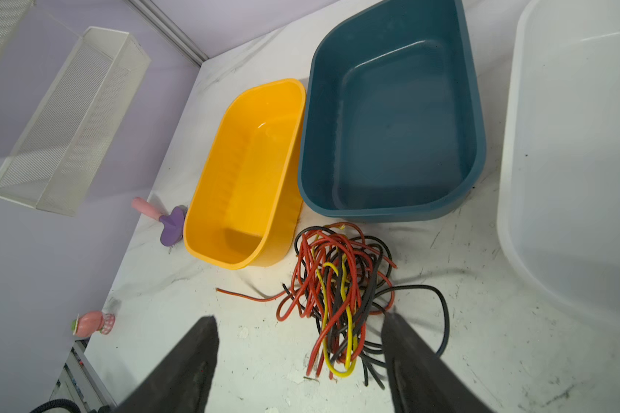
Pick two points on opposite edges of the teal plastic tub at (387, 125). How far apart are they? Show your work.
True span: about 17.1 cm
Edge pixels: (306, 105), (480, 100)
Span in the image = sqrt((480 - 306)^2 + (105 - 100)^2) = 174 px
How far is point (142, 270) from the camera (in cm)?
49.2
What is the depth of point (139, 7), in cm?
59.7
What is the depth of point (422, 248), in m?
0.236
